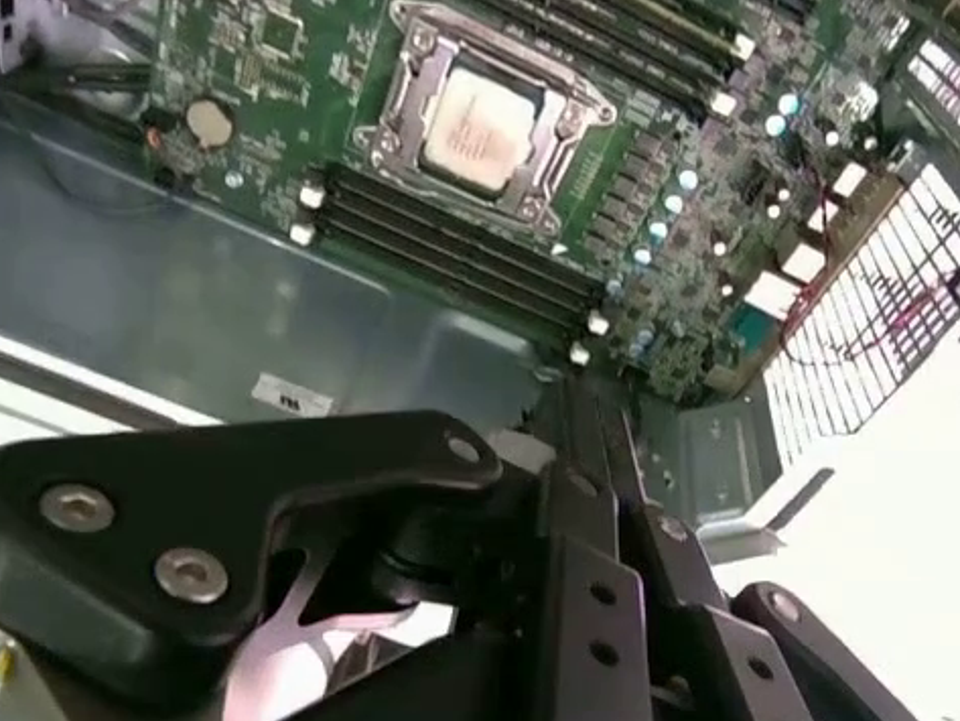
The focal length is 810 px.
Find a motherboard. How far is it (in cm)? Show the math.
Location: (587, 169)
Edges: (210, 199), (829, 199)
Size in the image = 829 - 210 = 619 px
Physical size: about 29.1 cm
Depth = focal length * physical size / size in the image = 810 * 29.1 / 619 = 38.1 cm
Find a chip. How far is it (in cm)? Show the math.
Location: (484, 122)
Edges: (434, 109), (527, 156)
Size in the image = sqrt((527 - 434)^2 + (156 - 109)^2) = 104 px
Physical size: about 4.5 cm
Depth = focal length * physical size / size in the image = 810 * 4.5 / 104 = 35.0 cm
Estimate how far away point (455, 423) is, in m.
0.120
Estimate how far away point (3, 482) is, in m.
0.073
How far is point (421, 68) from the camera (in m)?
0.341
